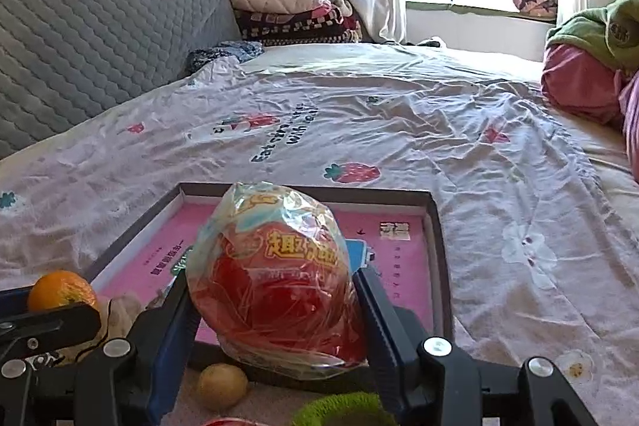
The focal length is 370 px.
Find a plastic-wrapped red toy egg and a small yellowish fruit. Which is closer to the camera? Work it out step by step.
Plastic-wrapped red toy egg: at (277, 278), depth ≈ 9.0 cm
Small yellowish fruit: at (223, 385), depth ≈ 19.6 cm
Compare the depths: 9.0 < 19.6
Answer: plastic-wrapped red toy egg
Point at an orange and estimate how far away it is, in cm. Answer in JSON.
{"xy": [63, 290], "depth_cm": 15.0}
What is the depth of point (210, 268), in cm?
9.9
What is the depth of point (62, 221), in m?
0.416
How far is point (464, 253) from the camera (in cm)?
31.7
